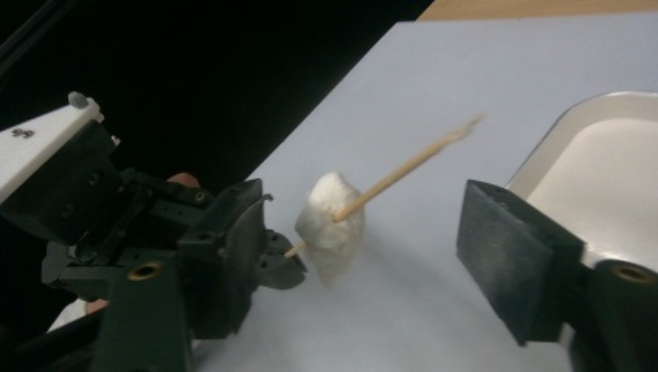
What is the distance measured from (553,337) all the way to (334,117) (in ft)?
1.325

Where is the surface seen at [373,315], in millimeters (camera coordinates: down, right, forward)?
(95, 33, 247)

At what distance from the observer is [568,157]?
230mm

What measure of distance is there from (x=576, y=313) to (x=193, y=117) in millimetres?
926

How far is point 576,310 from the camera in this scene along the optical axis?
6.5 centimetres

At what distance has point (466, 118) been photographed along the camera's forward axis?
1.022 feet

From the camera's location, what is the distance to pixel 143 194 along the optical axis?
20.6 cm

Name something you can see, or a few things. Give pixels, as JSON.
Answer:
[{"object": "skewer", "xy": [404, 171]}]

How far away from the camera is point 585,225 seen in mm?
200

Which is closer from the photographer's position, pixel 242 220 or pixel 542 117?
pixel 242 220

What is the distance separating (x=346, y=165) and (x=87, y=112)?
9.76 inches

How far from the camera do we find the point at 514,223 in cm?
7.6

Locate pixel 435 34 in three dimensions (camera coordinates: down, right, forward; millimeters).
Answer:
(-194, 137, 432)

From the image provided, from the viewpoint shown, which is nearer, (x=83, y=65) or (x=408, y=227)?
(x=408, y=227)

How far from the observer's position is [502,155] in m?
0.265

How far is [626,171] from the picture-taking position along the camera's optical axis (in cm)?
20.4

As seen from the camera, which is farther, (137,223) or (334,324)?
(334,324)

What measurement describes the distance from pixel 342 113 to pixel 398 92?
0.264ft
